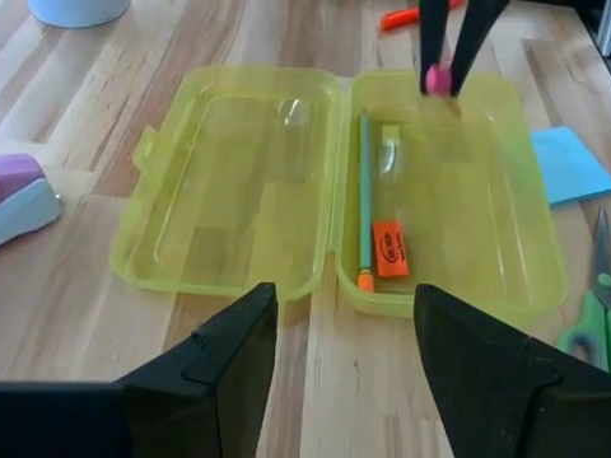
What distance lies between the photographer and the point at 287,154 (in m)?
0.343

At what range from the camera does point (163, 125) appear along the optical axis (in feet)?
1.144

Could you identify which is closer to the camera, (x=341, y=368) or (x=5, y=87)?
(x=341, y=368)

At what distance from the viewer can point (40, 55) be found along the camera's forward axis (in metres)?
0.393

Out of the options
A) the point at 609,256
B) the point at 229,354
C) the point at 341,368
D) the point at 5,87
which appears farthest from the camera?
the point at 5,87

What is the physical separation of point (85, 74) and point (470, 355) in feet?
1.375

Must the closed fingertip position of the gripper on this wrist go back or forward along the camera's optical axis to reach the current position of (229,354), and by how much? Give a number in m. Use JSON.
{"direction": "back", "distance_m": 0.042}

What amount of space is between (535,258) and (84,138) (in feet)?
1.190

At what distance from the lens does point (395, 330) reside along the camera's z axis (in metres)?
0.264

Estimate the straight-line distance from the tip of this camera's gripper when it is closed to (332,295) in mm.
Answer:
168

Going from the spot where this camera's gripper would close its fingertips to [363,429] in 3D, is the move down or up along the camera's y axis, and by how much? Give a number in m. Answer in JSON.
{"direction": "down", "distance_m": 0.093}

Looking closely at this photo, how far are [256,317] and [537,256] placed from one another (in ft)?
0.904

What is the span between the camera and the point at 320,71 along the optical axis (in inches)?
14.98

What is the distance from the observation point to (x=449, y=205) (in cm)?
32.3

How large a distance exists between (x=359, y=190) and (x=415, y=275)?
8.1 centimetres

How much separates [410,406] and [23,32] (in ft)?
1.584

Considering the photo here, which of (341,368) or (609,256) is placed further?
(609,256)

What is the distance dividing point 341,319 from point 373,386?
45mm

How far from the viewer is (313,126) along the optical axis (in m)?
0.364

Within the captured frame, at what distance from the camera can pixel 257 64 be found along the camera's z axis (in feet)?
1.341

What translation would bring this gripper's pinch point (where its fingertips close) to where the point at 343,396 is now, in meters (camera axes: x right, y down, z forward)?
(0.009, 0.078, 0.131)

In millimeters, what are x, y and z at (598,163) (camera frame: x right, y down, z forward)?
(259, -58, 354)

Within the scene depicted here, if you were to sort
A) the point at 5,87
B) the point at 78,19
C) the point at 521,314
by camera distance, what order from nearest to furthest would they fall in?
the point at 521,314 < the point at 5,87 < the point at 78,19

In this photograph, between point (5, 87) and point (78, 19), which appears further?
point (78, 19)

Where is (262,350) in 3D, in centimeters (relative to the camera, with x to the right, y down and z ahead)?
(-0.9, 2.5, 8.6)

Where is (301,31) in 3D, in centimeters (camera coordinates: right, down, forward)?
(-0.4, -21.4, 44.6)

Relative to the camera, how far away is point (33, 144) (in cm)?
33.1
